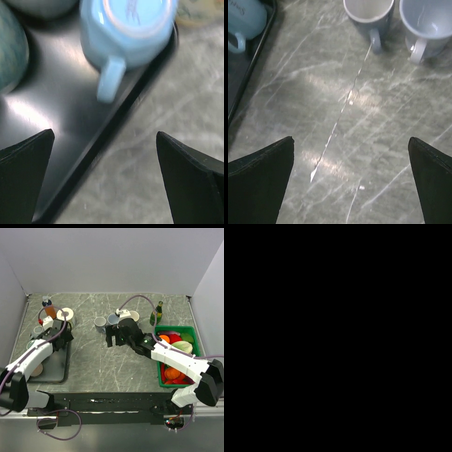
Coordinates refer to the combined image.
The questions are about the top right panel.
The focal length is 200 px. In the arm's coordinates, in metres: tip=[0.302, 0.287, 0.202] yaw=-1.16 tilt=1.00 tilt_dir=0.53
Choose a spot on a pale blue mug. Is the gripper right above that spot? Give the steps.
Pale blue mug: at (436, 18)
Spot straight below the gripper: (378, 141)
Gap right in the image ≈ 0.091 m
Gap up in the image ≈ 0.177 m
Image right, in the arm's axes = (cos(yaw), sin(yaw)) = (cos(-1.16), sin(-1.16)) = (0.399, -0.917)
Image up, in the arm's axes = (-sin(yaw), cos(yaw)) = (0.917, 0.399)
Move = gap right * image right + gap up * image up = 0.091 * (0.399, -0.917) + 0.177 * (0.917, 0.399) = (0.199, -0.013) m
New position = tip + move = (0.302, 0.287) + (0.199, -0.013) = (0.501, 0.274) m
Distance to move = sqrt(0.199^2 + (-0.013)^2) = 0.199 m
Lined up (within 0.02 m)? 0.199 >= 0.02, so no
